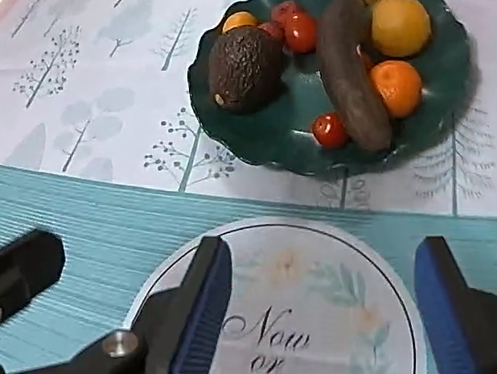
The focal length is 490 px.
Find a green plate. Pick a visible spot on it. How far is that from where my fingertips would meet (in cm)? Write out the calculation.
Where the fingertips would meet: pixel (326, 255), depth ≈ 12.9 cm
Green plate: pixel (273, 138), depth ≈ 38.6 cm
Forward = object depth - fingertip depth = 38.6 - 12.9 = 25.7 cm
Right of the fingertips ≈ -4.0 cm
Down from the fingertips ≈ -2.2 cm
Straight-line distance = √(forward² + right² + down²) = √(25.7² + (-4.0)² + (-2.2)²) = 26.1 cm
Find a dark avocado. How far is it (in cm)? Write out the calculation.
Pixel: (246, 62)
Opposite edges: (246, 27), (246, 111)
Size in the image = 111 - 27 = 84 px
Physical size ≈ 6.8 cm
Depth = focal length × physical size / size in the image = 490 × 6.8 / 84 = 39.7 cm
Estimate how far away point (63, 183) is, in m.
0.393
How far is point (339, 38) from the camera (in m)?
0.367
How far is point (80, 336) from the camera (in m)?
0.301
